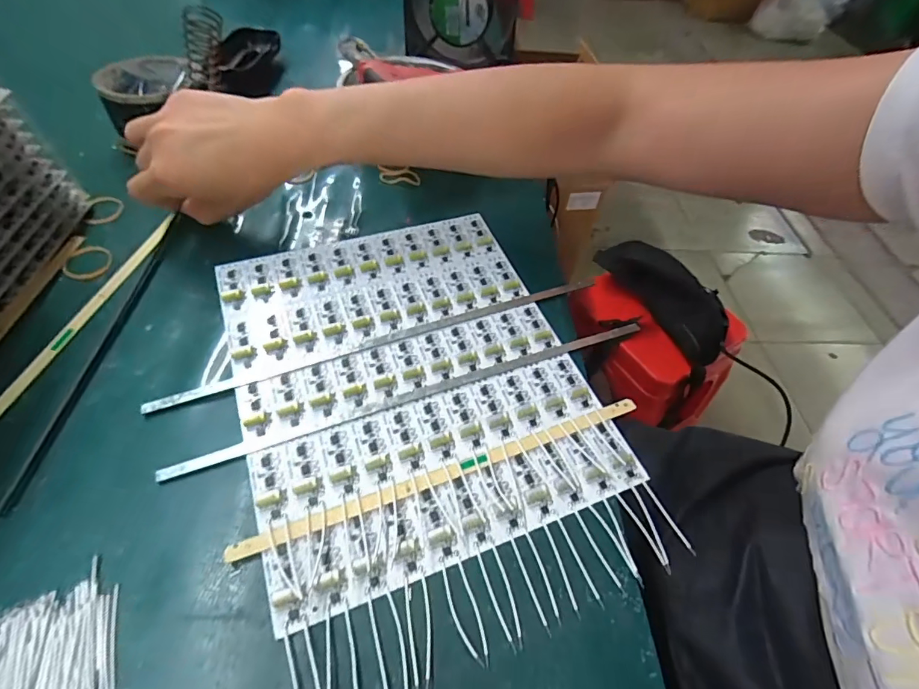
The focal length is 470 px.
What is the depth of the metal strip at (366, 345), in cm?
29.8
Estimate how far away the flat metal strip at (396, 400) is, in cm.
27.6
